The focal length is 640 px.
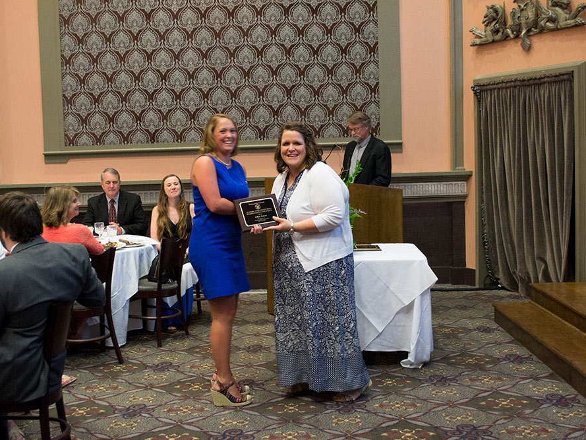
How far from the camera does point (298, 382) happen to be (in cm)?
363

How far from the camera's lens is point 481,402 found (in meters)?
3.48

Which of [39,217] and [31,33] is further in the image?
[31,33]

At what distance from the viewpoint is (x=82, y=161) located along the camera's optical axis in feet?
24.1

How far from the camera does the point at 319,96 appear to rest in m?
7.22

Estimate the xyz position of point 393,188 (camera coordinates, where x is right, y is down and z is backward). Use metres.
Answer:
(0.88, -0.27, -5.64)

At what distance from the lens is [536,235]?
20.6ft

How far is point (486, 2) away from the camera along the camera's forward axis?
6.70m

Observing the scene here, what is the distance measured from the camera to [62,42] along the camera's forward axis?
7.26 m

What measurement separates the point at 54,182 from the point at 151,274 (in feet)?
9.33

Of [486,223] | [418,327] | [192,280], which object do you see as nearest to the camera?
[418,327]

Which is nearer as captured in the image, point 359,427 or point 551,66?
point 359,427

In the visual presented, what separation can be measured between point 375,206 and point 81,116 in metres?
3.77

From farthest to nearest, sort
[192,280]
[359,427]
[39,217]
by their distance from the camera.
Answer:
[192,280]
[359,427]
[39,217]

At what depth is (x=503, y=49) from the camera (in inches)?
259

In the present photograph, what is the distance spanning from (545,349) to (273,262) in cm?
192

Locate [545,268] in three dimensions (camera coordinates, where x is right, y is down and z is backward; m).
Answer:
(2.46, 0.48, -6.26)

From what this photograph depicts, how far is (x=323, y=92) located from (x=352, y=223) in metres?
2.65

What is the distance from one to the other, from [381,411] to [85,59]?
18.4 feet

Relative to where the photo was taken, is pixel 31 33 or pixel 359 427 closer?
pixel 359 427

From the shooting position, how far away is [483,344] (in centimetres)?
468

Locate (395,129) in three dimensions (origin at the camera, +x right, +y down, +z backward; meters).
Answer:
(1.15, -1.01, -7.19)

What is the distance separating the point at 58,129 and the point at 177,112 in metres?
1.40
